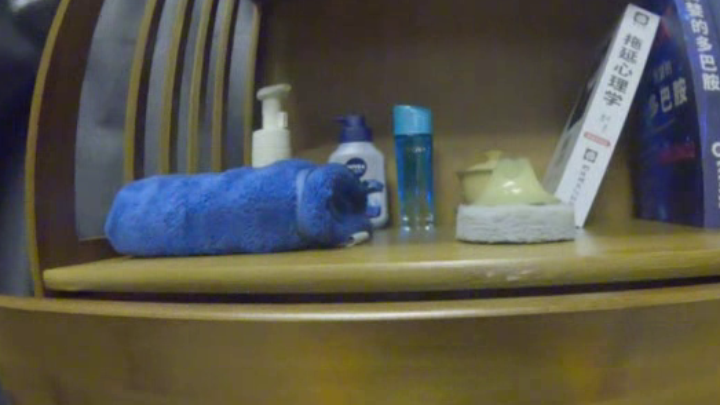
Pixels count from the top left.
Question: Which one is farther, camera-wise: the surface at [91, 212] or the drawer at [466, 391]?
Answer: The surface at [91, 212]

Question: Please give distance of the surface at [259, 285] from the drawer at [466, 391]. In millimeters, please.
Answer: 105 mm

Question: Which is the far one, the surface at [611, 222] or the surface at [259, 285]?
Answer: The surface at [611, 222]

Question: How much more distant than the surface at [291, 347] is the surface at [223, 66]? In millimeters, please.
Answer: 332 mm

